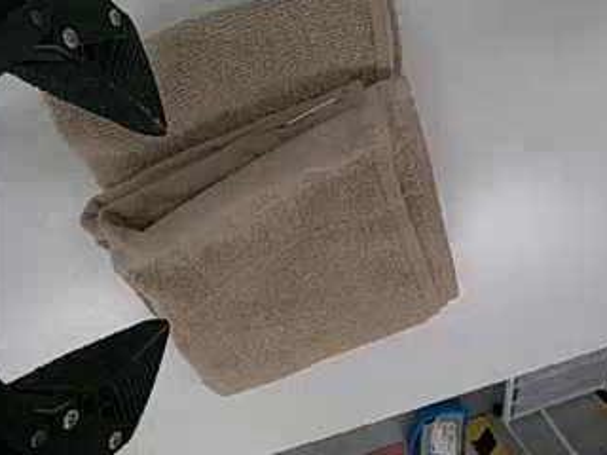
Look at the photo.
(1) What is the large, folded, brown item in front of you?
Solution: A towel
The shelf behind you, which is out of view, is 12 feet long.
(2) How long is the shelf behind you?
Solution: The shelf behind me is 12 feet long.
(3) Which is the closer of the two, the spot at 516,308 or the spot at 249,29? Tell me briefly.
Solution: the spot at 249,29
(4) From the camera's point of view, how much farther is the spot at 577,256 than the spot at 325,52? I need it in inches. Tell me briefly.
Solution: 5.4 inches behind.
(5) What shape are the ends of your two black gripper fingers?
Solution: They taper to a point, like wedges.
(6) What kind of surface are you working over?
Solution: A smooth white tabletop
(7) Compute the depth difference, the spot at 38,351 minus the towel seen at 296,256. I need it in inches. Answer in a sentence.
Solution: The spot at 38,351 sits 2.0 inches further back.
